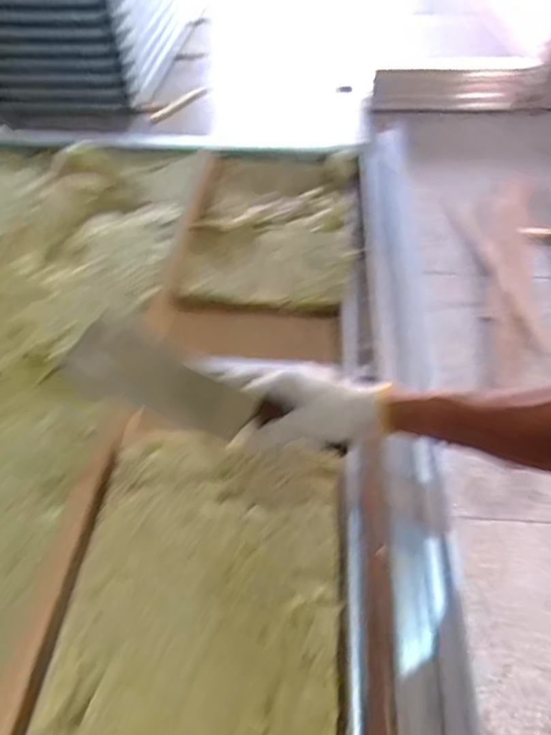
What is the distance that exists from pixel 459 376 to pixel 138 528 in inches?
72.31

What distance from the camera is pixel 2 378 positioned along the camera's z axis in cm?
71.8

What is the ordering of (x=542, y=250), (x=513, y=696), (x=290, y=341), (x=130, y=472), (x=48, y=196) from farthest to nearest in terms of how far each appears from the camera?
1. (x=542, y=250)
2. (x=513, y=696)
3. (x=48, y=196)
4. (x=290, y=341)
5. (x=130, y=472)

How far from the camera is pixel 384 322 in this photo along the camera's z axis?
2130mm

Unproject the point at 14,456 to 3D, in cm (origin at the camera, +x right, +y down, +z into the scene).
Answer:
(-33.0, 11.3, 66.9)

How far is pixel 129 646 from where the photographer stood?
19.62 inches

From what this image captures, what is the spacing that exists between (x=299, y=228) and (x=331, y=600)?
2.133 feet

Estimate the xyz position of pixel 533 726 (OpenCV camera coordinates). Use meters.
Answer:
(0.625, 0.870, 1.279)

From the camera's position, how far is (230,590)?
532 mm

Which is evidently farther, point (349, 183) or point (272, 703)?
point (349, 183)

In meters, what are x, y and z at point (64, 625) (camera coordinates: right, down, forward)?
(-0.206, 0.252, 0.516)

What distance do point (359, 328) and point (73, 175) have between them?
0.652 m

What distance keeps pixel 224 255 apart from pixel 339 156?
357 millimetres

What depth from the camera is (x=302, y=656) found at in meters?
0.498

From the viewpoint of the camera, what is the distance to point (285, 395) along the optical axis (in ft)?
1.701

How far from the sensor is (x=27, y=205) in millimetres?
1000

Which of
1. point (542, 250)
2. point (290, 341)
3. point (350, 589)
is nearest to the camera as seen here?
point (350, 589)

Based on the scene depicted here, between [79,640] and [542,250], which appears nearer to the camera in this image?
[79,640]

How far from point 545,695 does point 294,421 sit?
129.7 centimetres

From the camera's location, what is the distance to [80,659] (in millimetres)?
492

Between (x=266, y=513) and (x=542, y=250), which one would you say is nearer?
(x=266, y=513)

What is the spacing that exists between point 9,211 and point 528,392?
0.963 metres

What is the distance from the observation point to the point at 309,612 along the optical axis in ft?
1.709
